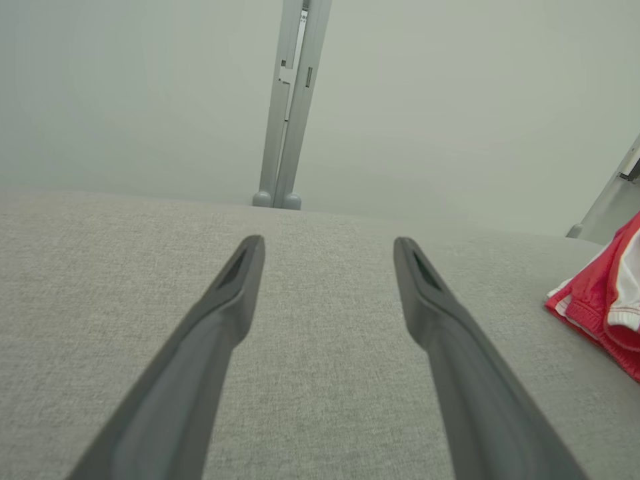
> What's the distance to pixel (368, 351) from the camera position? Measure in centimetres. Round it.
22 centimetres
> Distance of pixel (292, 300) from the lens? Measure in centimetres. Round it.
25 centimetres
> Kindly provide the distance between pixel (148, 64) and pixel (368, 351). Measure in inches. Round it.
22 inches
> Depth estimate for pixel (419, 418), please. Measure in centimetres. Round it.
19 centimetres
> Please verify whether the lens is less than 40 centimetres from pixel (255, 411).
yes
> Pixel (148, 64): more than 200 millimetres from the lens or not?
yes
